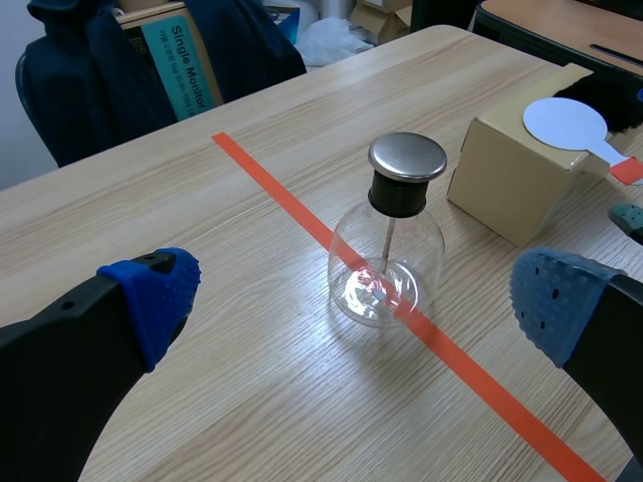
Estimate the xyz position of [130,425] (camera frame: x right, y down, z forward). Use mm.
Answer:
(-146, 132, 294)

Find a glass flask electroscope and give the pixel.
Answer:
(389, 236)

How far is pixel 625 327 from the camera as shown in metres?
0.076

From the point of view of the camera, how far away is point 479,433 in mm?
286

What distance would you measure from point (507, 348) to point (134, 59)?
21.77 inches

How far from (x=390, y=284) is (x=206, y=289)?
17.3cm

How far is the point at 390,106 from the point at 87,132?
0.424m

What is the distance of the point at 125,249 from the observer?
15.78 inches

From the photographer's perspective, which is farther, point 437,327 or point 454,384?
point 437,327

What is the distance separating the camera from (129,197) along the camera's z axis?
45.0 cm

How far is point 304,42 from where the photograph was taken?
84.91 inches

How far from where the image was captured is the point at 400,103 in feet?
1.853

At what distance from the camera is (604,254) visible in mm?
389

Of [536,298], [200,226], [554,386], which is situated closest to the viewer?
[536,298]

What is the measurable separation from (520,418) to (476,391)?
1.38 inches

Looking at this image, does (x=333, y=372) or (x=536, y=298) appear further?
(x=333, y=372)

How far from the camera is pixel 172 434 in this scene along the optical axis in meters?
0.290

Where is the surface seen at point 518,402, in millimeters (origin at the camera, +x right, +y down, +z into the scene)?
(148, 117, 299)
